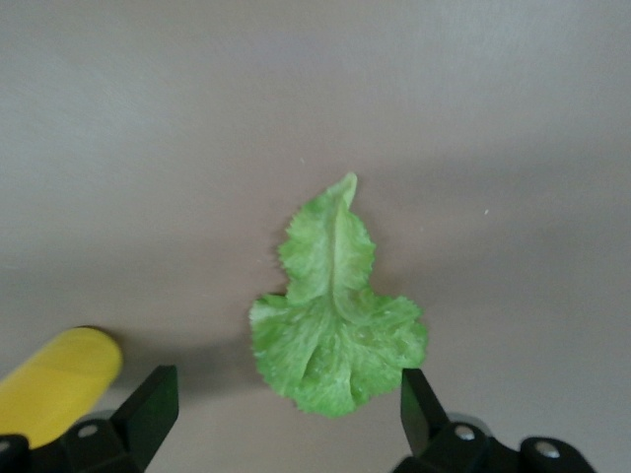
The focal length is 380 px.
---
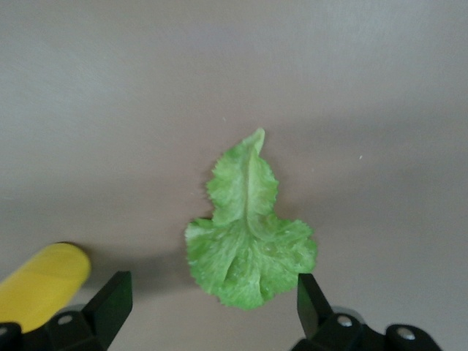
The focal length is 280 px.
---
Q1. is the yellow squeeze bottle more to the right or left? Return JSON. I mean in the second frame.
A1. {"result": "left"}

